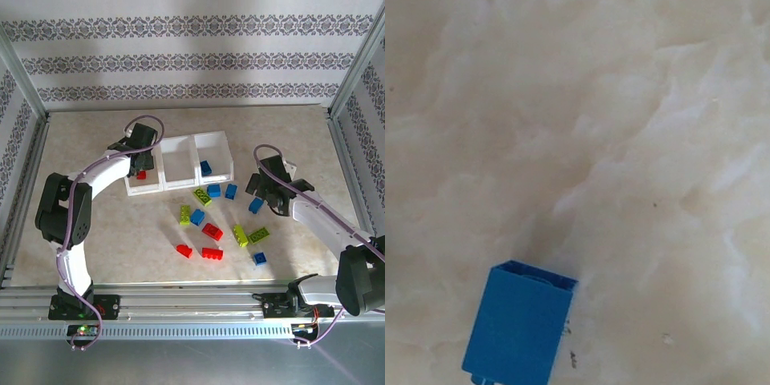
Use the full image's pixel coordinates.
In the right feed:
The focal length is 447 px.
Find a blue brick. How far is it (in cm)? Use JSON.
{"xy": [519, 327], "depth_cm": 16.0}
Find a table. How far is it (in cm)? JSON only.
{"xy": [708, 110], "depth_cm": 19.3}
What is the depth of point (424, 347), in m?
0.193
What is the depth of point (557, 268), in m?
0.191
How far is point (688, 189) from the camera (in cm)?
19.0
